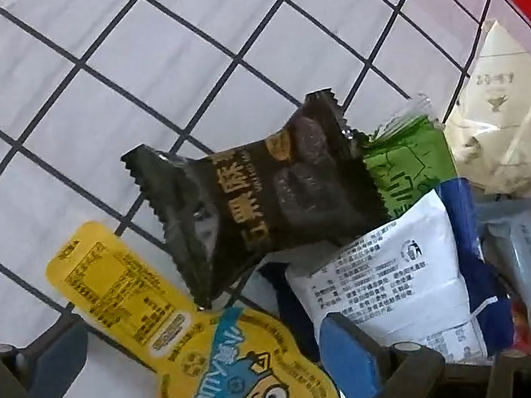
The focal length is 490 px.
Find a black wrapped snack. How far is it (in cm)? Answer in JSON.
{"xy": [256, 196], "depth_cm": 14.6}
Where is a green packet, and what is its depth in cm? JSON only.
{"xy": [405, 170], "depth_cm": 16.6}
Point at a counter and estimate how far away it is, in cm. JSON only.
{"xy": [80, 34], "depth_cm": 17.1}
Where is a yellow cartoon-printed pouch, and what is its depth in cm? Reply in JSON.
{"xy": [210, 352], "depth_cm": 16.0}
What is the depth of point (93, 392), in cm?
15.8
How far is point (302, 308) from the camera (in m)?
0.169
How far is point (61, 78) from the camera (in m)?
0.168
